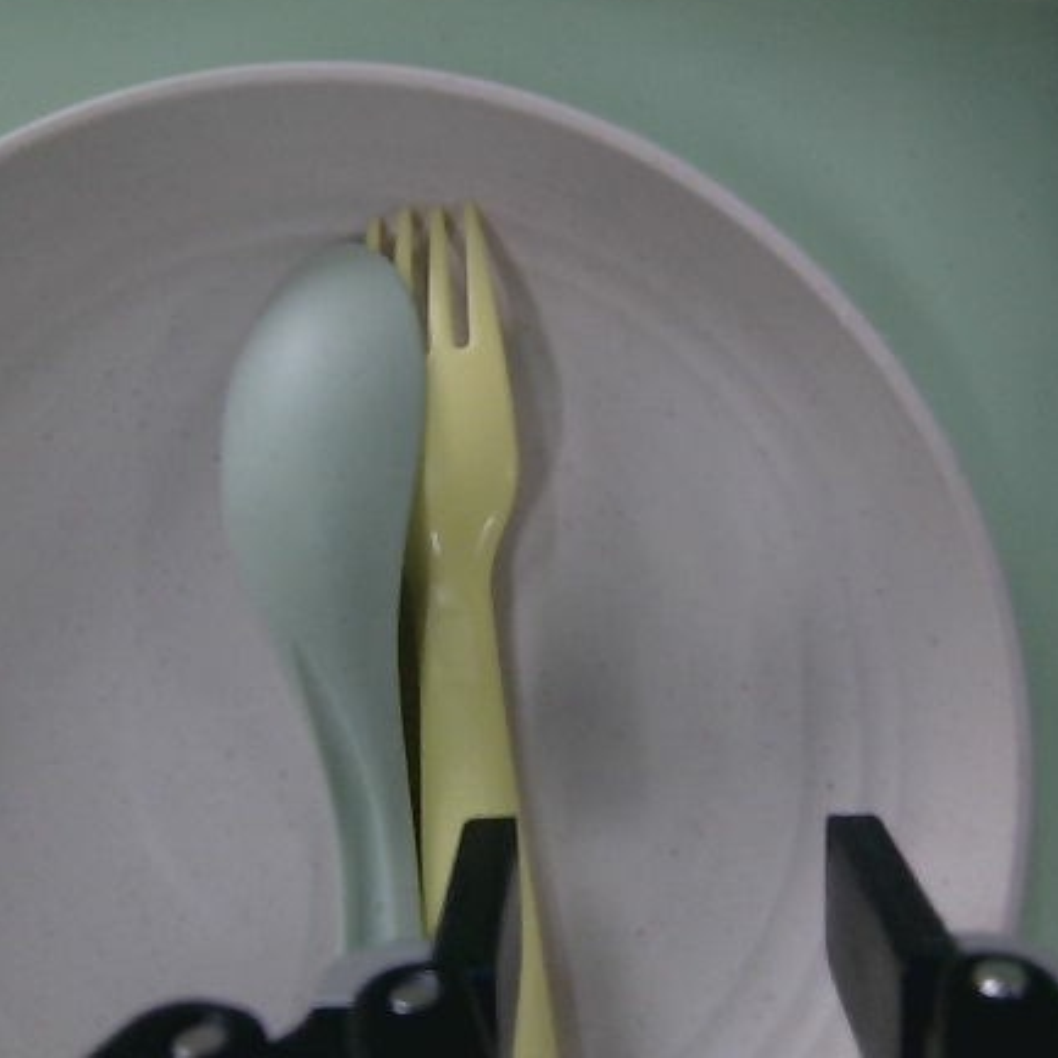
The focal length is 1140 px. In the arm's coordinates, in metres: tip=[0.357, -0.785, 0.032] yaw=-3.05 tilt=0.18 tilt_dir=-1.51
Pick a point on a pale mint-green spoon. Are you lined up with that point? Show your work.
Pale mint-green spoon: pixel (323, 416)
Going straight down, the gripper lands at: (659, 836)
Offset right in the picture ≈ -0.051 m
Offset up in the picture ≈ 0.069 m
Picture right, in the arm's axes = (cos(yaw), sin(yaw)) = (cos(-3.05), sin(-3.05)) = (-0.996, -0.091)
Picture up, in the arm's axes = (-sin(yaw), cos(yaw)) = (0.091, -0.996)
Move = offset right × picture right + offset up × picture up = -0.051 × (-0.996, -0.091) + 0.069 × (0.091, -0.996) = (0.057, -0.064) m
Target = tip + move = (0.357, -0.785) + (0.057, -0.064) = (0.414, -0.849) m
Length of the move = √(0.057² + (-0.064)²) = 0.086 m
Lined up (within 0.02 m)? 0.086 ≥ 0.02, so no
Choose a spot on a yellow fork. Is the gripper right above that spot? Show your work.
Yellow fork: pixel (465, 502)
Going straight down, the gripper lands at: (659, 836)
Offset right in the picture ≈ -0.030 m
Offset up in the picture ≈ 0.056 m
Picture right, in the arm's axes = (cos(yaw), sin(yaw)) = (cos(-3.05), sin(-3.05)) = (-0.996, -0.091)
Picture up, in the arm's axes = (-sin(yaw), cos(yaw)) = (0.091, -0.996)
Move = offset right × picture right + offset up × picture up = -0.030 × (-0.996, -0.091) + 0.056 × (0.091, -0.996) = (0.035, -0.053) m
Target = tip + move = (0.357, -0.785) + (0.035, -0.053) = (0.392, -0.838) m
Length of the move = √(0.035² + (-0.053)²) = 0.064 m
Lined up (within 0.02 m)? 0.064 ≥ 0.02, so no
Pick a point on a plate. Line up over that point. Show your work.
Plate: pixel (69, 824)
Going straight down, the gripper lands at: (659, 836)
Offset right in the picture ≈ -0.098 m
Offset up in the picture ≈ 0.004 m
Picture right, in the arm's axes = (cos(yaw), sin(yaw)) = (cos(-3.05), sin(-3.05)) = (-0.996, -0.091)
Picture up, in the arm's axes = (-sin(yaw), cos(yaw)) = (0.091, -0.996)
Move = offset right × picture right + offset up × picture up = -0.098 × (-0.996, -0.091) + 0.004 × (0.091, -0.996) = (0.098, 0.005) m
Target = tip + move = (0.357, -0.785) + (0.098, 0.005) = (0.455, -0.780) m
Length of the move = √(0.098² + 0.005²) = 0.098 m
Lined up before moving (within 0.02 m)? 0.098 ≥ 0.02, so no
